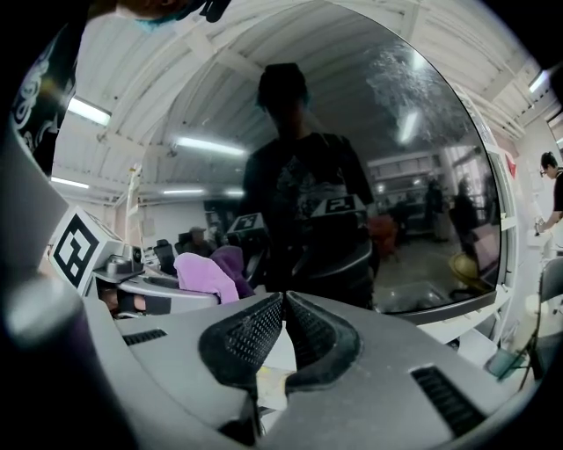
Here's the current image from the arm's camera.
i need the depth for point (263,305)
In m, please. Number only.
0.079
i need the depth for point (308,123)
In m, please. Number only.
1.978
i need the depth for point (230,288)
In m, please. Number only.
0.133
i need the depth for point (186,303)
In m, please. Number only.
0.095
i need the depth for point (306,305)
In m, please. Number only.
0.080
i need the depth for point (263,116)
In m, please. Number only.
1.815
